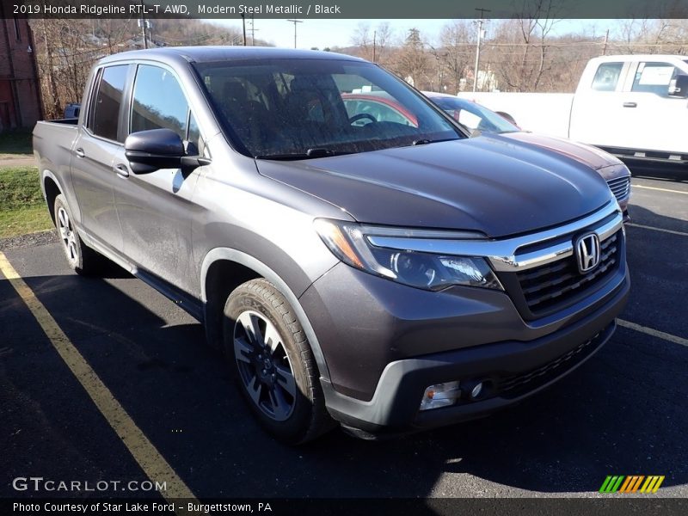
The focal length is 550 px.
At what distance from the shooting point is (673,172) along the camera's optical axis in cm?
1143

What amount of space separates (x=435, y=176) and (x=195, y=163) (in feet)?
4.26

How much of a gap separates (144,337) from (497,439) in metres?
2.62

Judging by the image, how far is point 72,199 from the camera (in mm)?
4844

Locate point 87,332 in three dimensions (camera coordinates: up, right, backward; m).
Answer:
(-0.57, -1.97, -4.20)

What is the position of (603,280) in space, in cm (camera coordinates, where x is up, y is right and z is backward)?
(-11, 130, -276)

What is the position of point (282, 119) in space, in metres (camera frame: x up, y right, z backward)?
(0.79, -0.35, -3.12)

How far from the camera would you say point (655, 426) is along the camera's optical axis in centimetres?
296

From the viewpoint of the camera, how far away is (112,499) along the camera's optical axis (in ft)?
8.31

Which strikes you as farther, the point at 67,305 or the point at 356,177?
the point at 67,305

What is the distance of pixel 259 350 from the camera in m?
2.81

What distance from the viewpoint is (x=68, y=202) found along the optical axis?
16.4 ft

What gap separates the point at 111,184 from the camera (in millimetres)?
3932

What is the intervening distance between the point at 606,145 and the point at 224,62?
980cm

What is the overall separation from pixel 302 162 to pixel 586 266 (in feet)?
4.77

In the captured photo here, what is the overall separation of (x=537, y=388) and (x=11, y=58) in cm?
2487

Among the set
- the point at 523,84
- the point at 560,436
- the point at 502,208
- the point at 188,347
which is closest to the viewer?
the point at 502,208

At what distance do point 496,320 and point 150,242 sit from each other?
235cm

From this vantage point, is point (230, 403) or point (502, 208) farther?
point (230, 403)

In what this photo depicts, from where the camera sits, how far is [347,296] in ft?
7.06

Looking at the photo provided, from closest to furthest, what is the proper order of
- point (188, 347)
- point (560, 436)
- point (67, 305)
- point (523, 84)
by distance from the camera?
point (560, 436) < point (188, 347) < point (67, 305) < point (523, 84)

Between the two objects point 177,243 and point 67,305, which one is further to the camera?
point 67,305

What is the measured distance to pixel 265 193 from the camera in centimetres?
255
